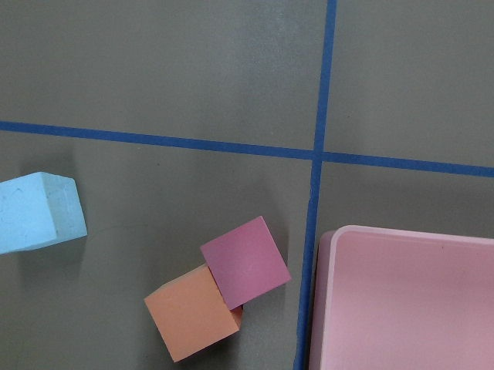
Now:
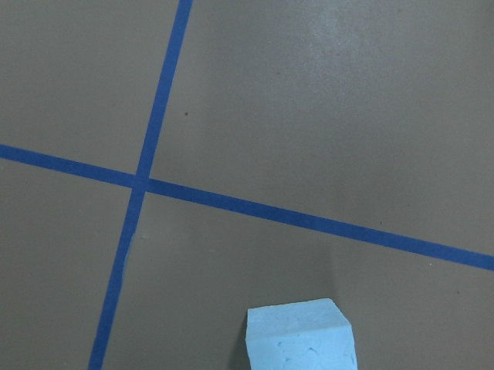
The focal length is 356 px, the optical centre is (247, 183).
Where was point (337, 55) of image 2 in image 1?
[58, 19]
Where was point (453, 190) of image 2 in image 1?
[140, 96]
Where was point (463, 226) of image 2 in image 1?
[149, 118]
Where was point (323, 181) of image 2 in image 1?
[56, 102]
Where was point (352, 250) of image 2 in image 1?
[78, 144]
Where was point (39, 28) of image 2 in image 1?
out of view
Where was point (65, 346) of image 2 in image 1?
out of view
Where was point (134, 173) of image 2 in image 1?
out of view
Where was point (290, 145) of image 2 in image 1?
[32, 81]
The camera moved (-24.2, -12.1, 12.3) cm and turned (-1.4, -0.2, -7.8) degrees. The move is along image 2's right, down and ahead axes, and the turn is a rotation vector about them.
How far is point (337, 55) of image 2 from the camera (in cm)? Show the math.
In image 1: (58, 19)
Lens distortion: small
Without the rotation = (58, 19) rotated by (1.4, 0.2, 7.8) degrees = (82, -16)
Parallax in x = 82 - 337 = -255 px
Pixels from centre = 82 - 247 = -165 px
Depth = (focal length · move right - pixels from centre · move ahead) / parallax = (356 · (-24.2) - (-165) · 12.3) / (-255) = (-8615.2 - (-2029.5)) / (-255) = -6585.7 / (-255) = 25.8 cm
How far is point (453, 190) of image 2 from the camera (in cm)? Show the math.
In image 1: (140, 96)
Lens distortion: small
Without the rotation = (140, 96) rotated by (1.4, 0.2, 7.8) degrees = (154, 73)
Parallax in x = 154 - 453 = -299 px
Pixels from centre = 154 - 247 = -93 px
Depth = (focal length · move right - pixels from centre · move ahead) / parallax = (356 · (-24.2) - (-93) · 12.3) / (-299) = (-8615.2 - (-1143.9)) / (-299) = -7471.3 / (-299) = 25.0 cm
